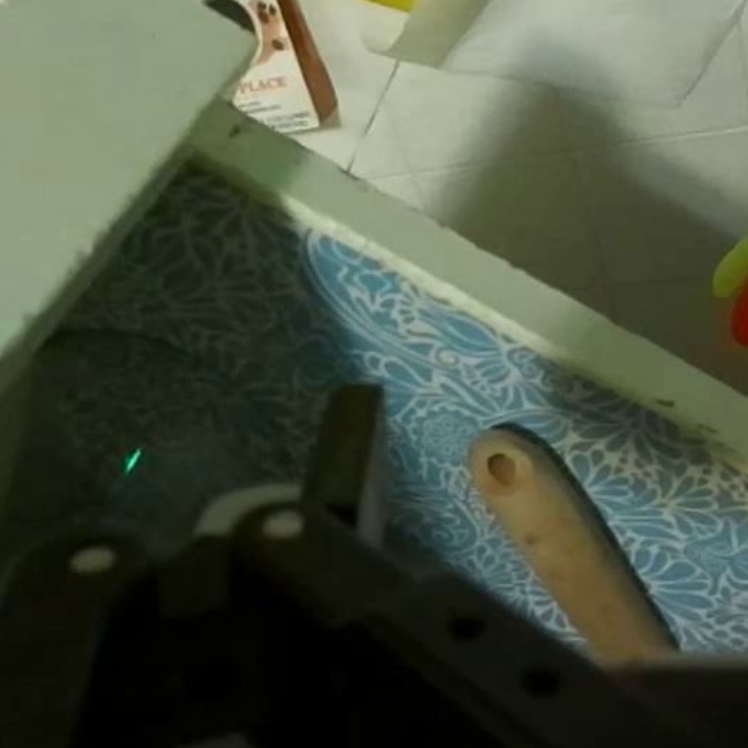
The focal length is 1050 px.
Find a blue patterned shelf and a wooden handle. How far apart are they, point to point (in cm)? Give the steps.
Blue patterned shelf: pixel (458, 351), depth ≈ 27.1 cm
Wooden handle: pixel (564, 546), depth ≈ 28.9 cm
Offset in the image plane ≈ 6.1 cm
Depth offset = 28.9 − 27.1 = 1.8 cm
Distance = √(offset in the image plane² + depth offset²) = √(6.1² + 1.8²) = 6.4 cm
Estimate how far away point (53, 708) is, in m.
0.087
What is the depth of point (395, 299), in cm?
26.4
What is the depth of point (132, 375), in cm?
30.5
